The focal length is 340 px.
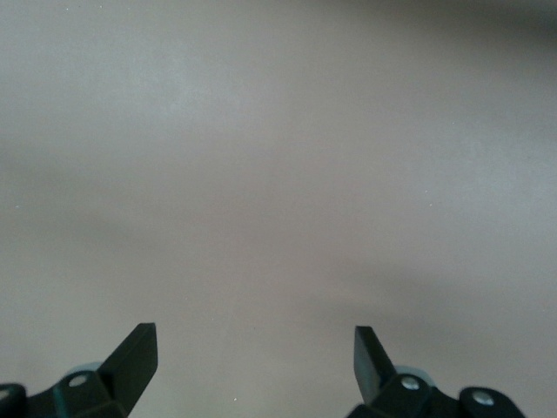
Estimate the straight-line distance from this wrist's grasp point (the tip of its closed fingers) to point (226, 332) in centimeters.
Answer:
45.7

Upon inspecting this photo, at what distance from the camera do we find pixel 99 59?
53.9 centimetres

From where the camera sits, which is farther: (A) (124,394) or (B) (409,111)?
(B) (409,111)

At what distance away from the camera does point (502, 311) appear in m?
0.55

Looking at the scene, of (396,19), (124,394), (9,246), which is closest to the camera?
(124,394)

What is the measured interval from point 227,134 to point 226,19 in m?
0.18

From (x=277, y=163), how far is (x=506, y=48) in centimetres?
38.7

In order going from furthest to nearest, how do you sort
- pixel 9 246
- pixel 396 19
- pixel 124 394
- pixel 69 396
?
pixel 9 246 → pixel 396 19 → pixel 124 394 → pixel 69 396

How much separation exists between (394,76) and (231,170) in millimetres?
295

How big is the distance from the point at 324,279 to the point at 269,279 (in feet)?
0.30

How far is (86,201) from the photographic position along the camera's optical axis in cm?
57.1

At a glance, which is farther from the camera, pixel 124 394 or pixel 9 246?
pixel 9 246

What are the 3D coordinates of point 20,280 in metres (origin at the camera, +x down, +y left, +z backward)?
(0.126, 0.465, -0.596)

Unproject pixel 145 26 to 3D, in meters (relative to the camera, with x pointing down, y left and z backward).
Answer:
(-0.291, 0.214, -0.529)

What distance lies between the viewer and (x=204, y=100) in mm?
538

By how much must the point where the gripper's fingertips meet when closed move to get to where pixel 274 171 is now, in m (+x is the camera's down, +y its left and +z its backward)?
(-0.122, -0.001, -0.383)

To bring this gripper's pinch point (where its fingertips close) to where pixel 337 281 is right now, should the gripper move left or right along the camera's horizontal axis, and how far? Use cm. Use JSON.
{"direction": "right", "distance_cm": 10.6}

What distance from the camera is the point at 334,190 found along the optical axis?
1.789ft

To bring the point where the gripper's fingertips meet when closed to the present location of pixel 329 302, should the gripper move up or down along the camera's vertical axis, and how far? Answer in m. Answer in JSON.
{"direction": "down", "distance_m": 0.096}

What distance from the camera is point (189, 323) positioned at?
58.8 cm

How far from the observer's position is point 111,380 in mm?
113

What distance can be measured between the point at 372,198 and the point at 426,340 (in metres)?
0.26

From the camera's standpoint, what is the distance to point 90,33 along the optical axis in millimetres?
535

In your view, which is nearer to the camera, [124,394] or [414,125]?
[124,394]

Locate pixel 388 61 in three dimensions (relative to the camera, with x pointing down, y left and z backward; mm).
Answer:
(-229, -166, -515)

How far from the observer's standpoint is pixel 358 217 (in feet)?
1.80

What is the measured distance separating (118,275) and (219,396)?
0.922 feet
